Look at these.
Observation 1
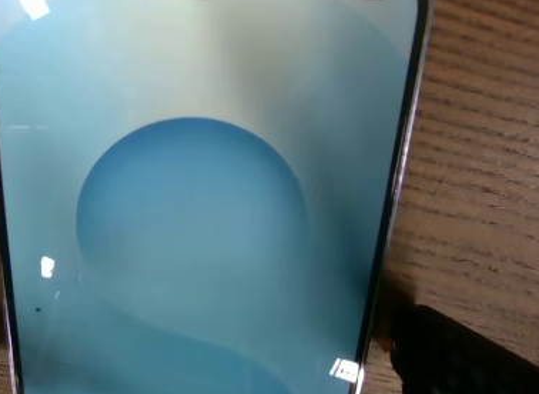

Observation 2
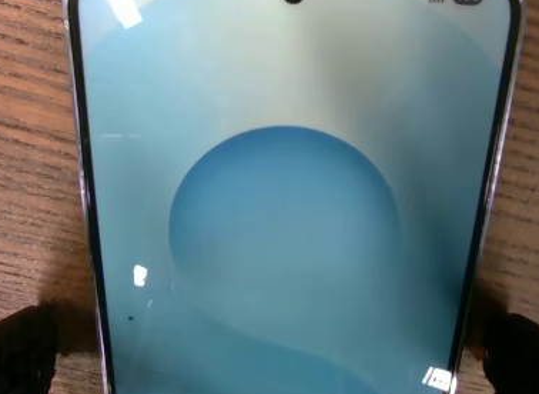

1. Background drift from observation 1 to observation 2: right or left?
Right.
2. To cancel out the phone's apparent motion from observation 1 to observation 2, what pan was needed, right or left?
Right.
